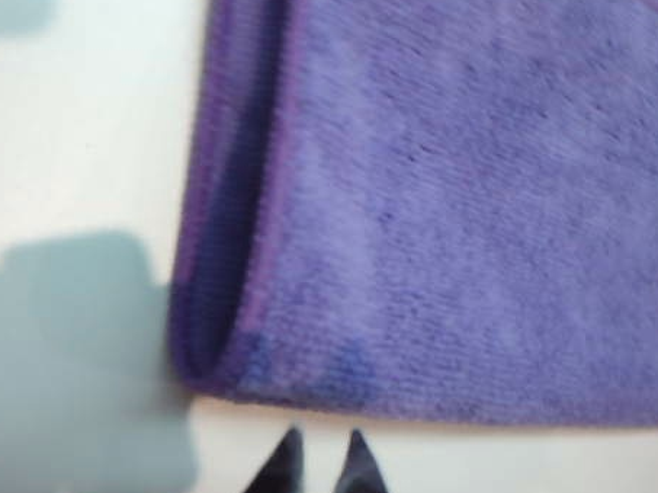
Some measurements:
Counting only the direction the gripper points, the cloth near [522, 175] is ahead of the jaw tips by 4.2 inches.
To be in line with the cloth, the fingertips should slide 1.9 inches to the right.
